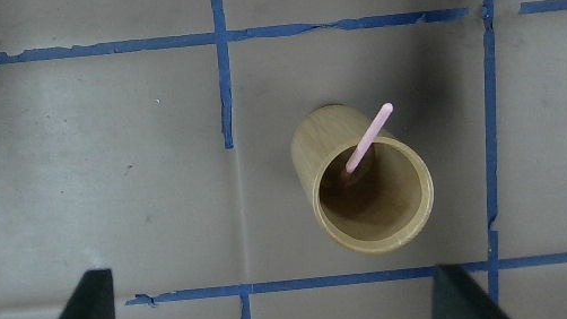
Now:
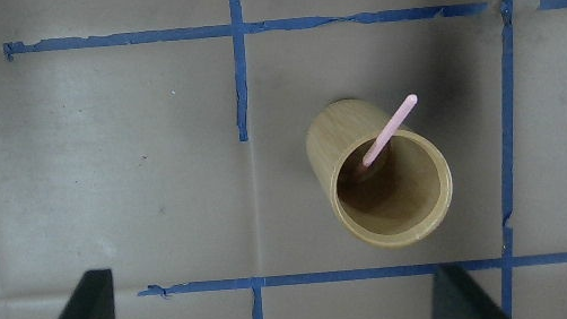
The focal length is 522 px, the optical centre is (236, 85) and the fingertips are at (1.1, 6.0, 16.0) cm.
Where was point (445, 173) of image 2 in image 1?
[426, 179]
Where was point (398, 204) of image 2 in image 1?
[381, 209]
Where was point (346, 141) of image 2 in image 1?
[328, 148]
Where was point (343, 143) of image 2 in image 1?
[325, 150]
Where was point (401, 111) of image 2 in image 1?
[379, 119]
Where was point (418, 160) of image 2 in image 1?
[400, 165]
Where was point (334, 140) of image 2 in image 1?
[317, 147]
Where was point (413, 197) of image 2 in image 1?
[396, 202]
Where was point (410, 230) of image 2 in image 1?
[393, 236]
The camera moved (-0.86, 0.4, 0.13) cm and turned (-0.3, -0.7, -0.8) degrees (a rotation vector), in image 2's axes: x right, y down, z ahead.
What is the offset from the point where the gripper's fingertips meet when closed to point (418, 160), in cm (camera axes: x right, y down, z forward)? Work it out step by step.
Same point in image 1: (400, 165)
Lens distortion: small
Corrected for the turn = (400, 165) rotated by (0.3, 0.7, 0.8) degrees = (406, 165)
Parallax in x = 406 − 418 = -12 px
Pixels from centre = 406 − 236 = 170 px
Depth = (focal length × move right − pixels from centre × move ahead) ÷ parallax = (522 × (-0.86) − 170 × 0.13) ÷ (-12) = (-448.92 − 22.1) ÷ (-12) = -471.02 ÷ (-12) = 39.3 cm
Right of the camera = (x − centre x) × depth ÷ focal length = (418 − 236) × 39.3 ÷ 522 = 13.7 cm
Down from the camera = (y − centre y) × depth ÷ focal length = (160 − 85) × 39.3 ÷ 522 = 5.6 cm
Offset = (right, down, depth) − fingertips = (13.7, 5.6, 39.3) − (1.1, 6.0, 16.0) = (12.6, -0.4, 23.3) cm
Between the fingers? no
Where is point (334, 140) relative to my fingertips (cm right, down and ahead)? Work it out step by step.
Same point in image 1: (317, 147)
Lens distortion: small, but the point shifts too little to triangulate reliably
Estimated depth ≈ 38.0 cm
Right of the camera = (x − centre x) × depth ÷ focal length = (334 − 236) × 38.0 ÷ 522 = 7.1 cm
Down from the camera = (y − centre y) × depth ÷ focal length = (140 − 85) × 38.0 ÷ 522 = 4.0 cm
Offset = (right, down, depth) − fingertips = (7.1, 4.0, 38.0) − (1.1, 6.0, 16.0) = (6.0, -2.0, 22.0) cm
Between the fingers? no
